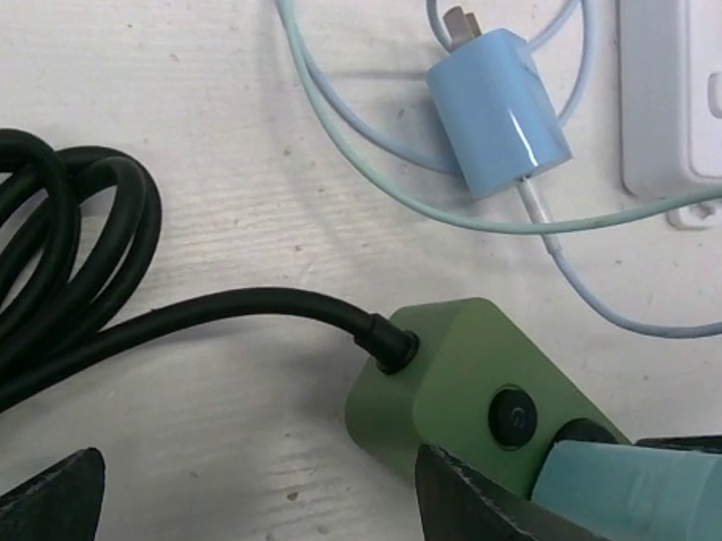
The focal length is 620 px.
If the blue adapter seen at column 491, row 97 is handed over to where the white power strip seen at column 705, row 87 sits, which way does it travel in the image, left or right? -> right
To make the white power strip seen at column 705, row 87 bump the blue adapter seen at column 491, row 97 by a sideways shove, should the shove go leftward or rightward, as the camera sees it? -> leftward
